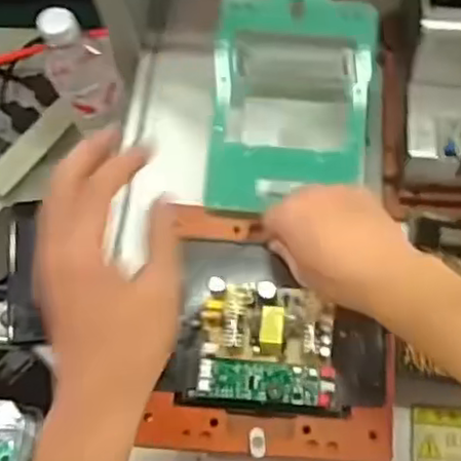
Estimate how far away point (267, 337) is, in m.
0.511
